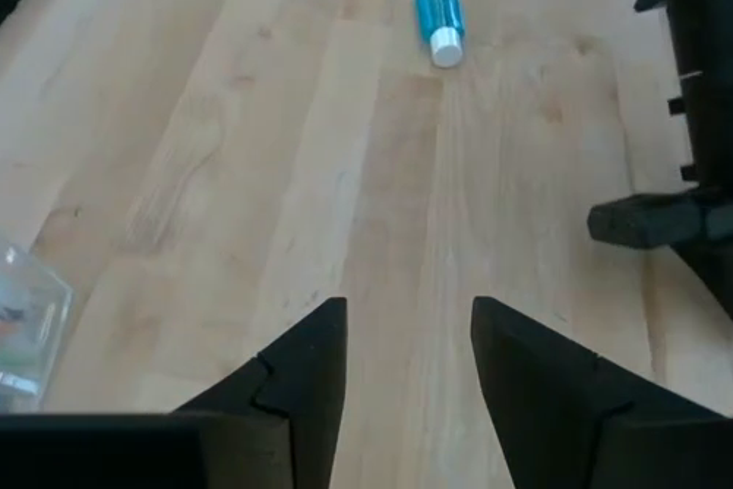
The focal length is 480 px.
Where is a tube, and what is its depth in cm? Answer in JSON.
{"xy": [438, 15], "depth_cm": 37.2}
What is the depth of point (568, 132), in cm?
34.7
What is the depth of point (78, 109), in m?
0.33
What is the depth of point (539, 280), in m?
0.29
